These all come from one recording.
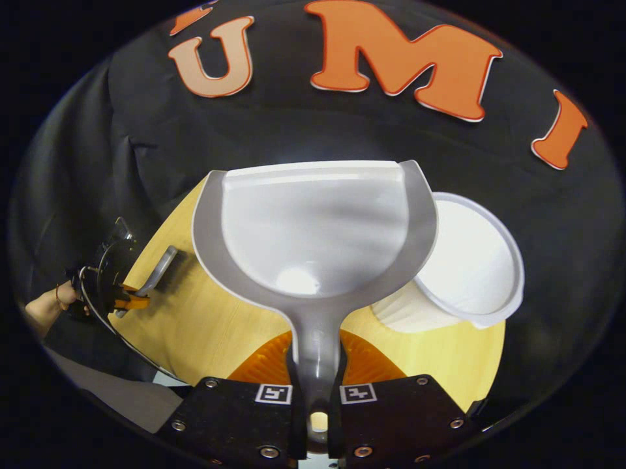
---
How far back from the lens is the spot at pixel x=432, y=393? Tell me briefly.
Approximately 4.8 centimeters.
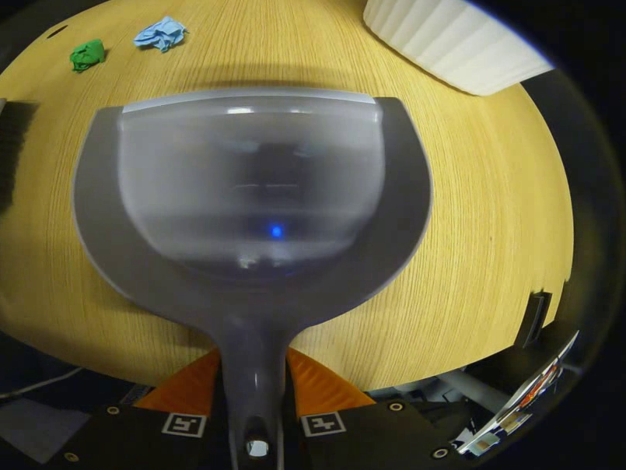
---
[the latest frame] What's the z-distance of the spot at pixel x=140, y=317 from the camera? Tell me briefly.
Roughly 12.1 centimeters.
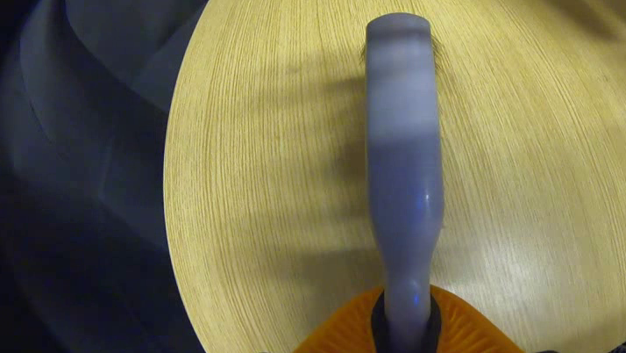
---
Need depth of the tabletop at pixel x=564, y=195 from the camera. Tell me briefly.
14.8 centimeters from the camera.
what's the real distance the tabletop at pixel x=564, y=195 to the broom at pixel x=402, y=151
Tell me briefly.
My estimate is 16.5 centimeters.
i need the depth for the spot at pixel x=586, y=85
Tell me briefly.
15.4 centimeters, roughly.
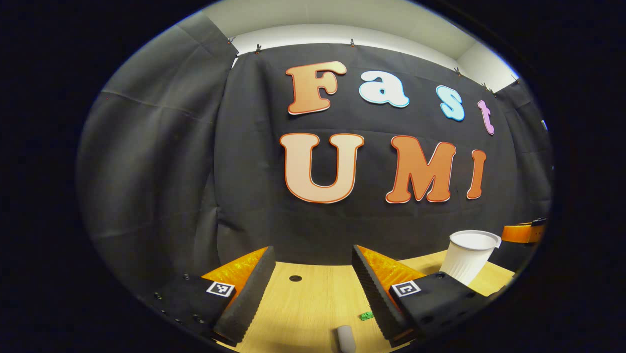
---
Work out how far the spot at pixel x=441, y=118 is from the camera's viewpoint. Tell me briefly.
I'd estimate 54.7 centimeters.
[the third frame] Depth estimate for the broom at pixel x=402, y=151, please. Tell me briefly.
About 10.2 centimeters.
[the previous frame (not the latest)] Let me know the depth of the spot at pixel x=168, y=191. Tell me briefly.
Its depth is about 27.8 centimeters.
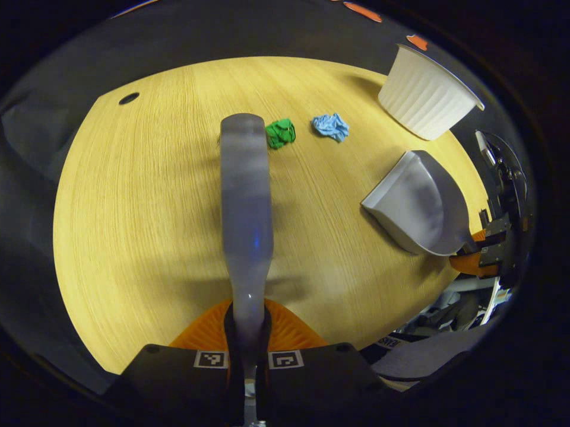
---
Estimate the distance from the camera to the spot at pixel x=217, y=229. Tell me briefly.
Looks like 17.3 centimeters.
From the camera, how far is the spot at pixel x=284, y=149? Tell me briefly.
Around 22.9 centimeters.
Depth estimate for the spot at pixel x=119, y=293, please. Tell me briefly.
The depth is 12.2 centimeters.
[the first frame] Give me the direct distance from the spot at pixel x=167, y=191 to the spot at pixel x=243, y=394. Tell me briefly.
roughly 98.9 centimeters
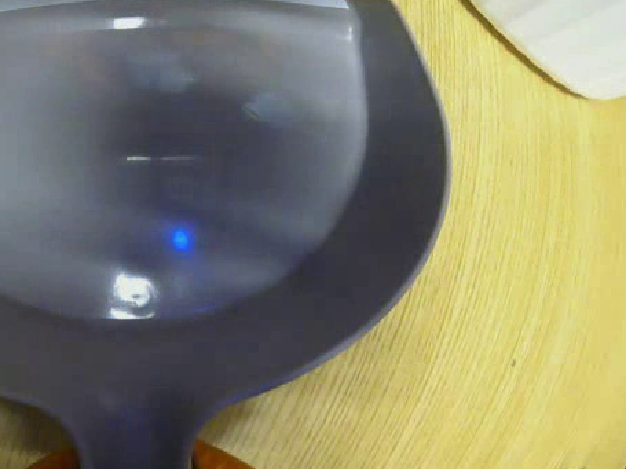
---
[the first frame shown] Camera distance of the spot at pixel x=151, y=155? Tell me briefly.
Maybe 62.2 centimeters.
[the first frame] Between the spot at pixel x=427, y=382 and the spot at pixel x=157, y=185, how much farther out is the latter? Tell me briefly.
by 68.1 centimeters
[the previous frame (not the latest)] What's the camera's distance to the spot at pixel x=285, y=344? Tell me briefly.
It's 7.9 centimeters away.
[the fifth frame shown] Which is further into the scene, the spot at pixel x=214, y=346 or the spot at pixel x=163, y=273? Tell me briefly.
The spot at pixel x=163, y=273, it's more distant.
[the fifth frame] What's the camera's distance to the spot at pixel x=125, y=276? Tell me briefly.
Looks like 13.1 centimeters.
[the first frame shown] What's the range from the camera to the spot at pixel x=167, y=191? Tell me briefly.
Close to 77.4 centimeters.
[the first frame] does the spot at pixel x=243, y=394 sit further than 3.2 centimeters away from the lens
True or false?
True.
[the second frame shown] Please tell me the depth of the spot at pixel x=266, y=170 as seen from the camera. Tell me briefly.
Close to 14.1 centimeters.
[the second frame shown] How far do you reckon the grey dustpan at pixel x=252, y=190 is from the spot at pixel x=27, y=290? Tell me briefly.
About 19.6 centimeters, straight-line.
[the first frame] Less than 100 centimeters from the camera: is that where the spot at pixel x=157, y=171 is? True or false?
True.
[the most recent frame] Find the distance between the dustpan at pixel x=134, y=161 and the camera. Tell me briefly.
Somewhere near 13.5 centimeters.
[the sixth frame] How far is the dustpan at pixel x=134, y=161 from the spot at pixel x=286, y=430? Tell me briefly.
It's about 11.4 centimeters.
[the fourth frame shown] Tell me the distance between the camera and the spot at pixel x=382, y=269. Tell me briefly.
8.8 centimeters, roughly.
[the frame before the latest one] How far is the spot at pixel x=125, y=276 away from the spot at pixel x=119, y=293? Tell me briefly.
2.7 centimeters or so.
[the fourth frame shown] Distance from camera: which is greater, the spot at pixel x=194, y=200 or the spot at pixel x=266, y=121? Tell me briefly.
The spot at pixel x=266, y=121, I'd say.
